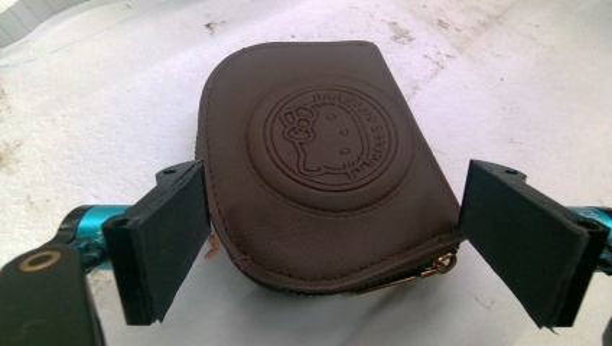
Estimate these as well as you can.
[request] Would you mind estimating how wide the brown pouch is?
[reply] 81 mm
